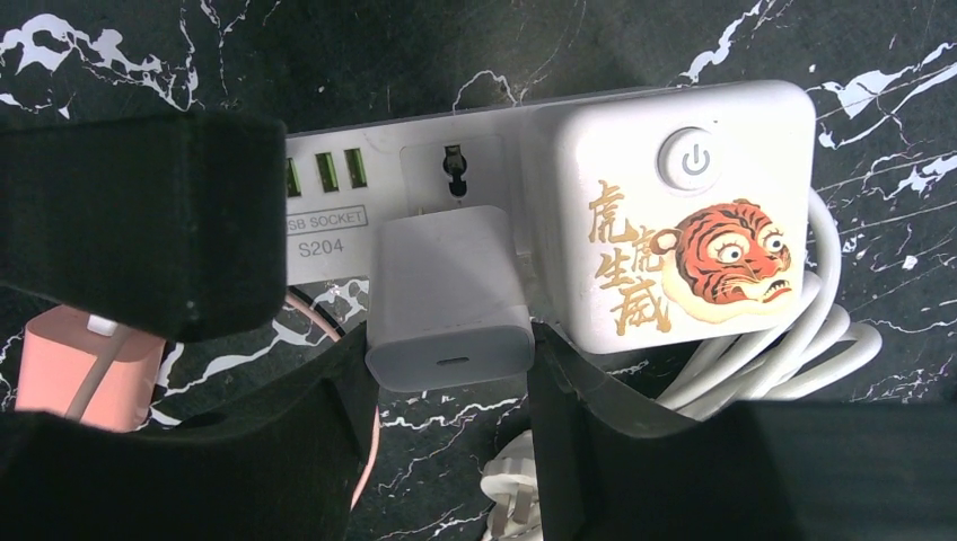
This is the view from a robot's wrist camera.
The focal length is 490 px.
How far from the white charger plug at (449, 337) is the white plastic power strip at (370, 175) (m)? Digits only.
0.069
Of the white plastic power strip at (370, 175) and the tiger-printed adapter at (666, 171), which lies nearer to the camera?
tiger-printed adapter
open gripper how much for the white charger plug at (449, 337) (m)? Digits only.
0.039
